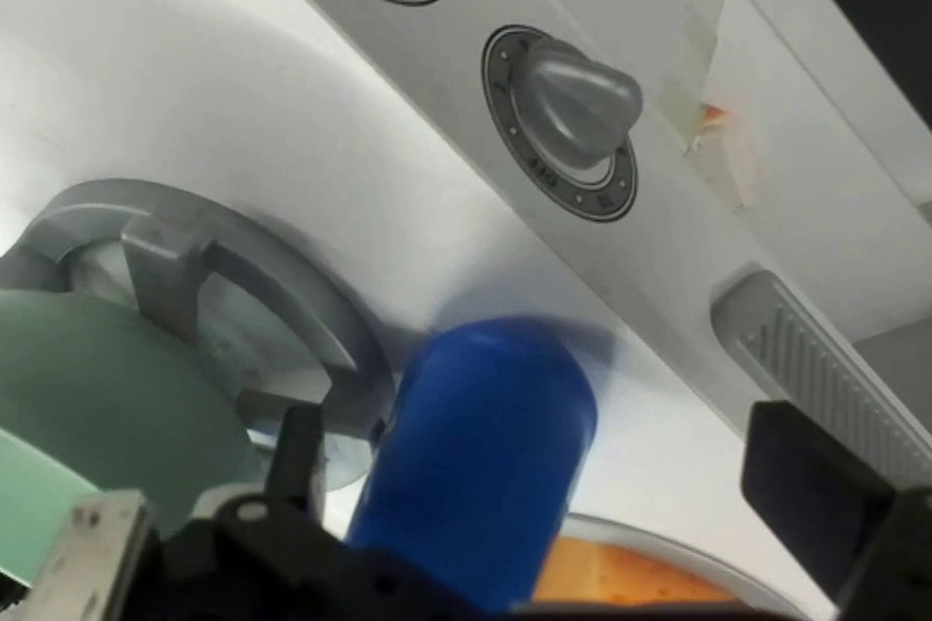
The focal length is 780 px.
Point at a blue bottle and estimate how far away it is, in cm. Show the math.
Pixel: (487, 442)
Endpoints: (392, 421), (572, 487)
Span in pixels = √((572 − 392)² + (487 − 421)²) = 192 px
Real span ≈ 4.2 cm
Distance from the camera = focal length × real span ÷ span in pixels = 780 × 4.2 ÷ 192 = 17.1 cm
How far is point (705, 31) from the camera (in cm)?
29.8
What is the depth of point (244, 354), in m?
0.23
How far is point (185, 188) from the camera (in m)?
0.20
